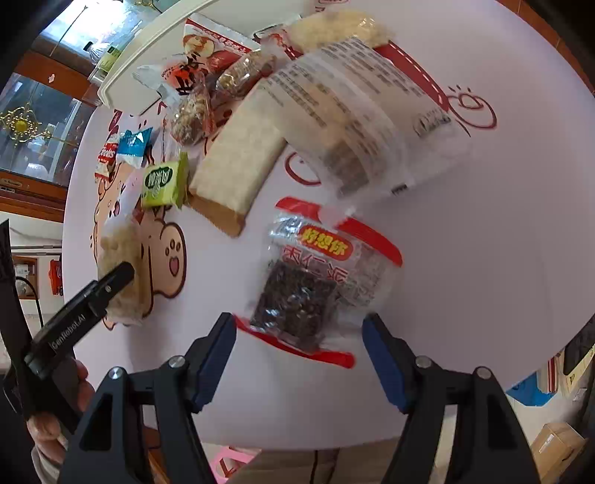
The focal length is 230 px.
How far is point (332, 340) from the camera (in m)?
0.12
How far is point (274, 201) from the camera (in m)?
0.14
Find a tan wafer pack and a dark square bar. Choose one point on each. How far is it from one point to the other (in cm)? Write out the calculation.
Tan wafer pack: pixel (238, 168), depth: about 14.0 cm
Dark square bar: pixel (298, 294), depth: about 11.0 cm
Offset in the image plane: about 8.7 cm
Depth offset = 14.0 - 11.0 = 3.0 cm
Total distance = sqrt(offset in the image plane^2 + depth offset^2) = sqrt(8.7^2 + 3.0^2) = 9.2 cm
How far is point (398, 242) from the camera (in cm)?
11.8
